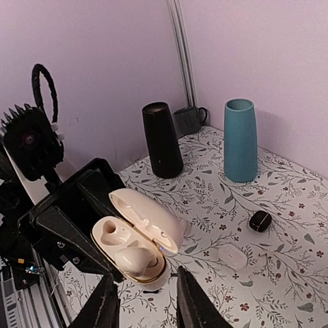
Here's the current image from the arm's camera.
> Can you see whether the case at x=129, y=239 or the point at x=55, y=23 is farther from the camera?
The point at x=55, y=23.
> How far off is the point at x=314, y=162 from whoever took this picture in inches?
Around 22.6 inches.
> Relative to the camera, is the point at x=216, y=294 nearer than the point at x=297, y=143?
Yep.
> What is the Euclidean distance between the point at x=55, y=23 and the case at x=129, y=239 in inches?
Around 25.9 inches.
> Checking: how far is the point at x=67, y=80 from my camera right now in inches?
Around 24.3 inches.
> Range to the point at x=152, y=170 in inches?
Around 28.0 inches.
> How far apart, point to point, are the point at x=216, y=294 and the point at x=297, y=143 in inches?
Around 18.4 inches.
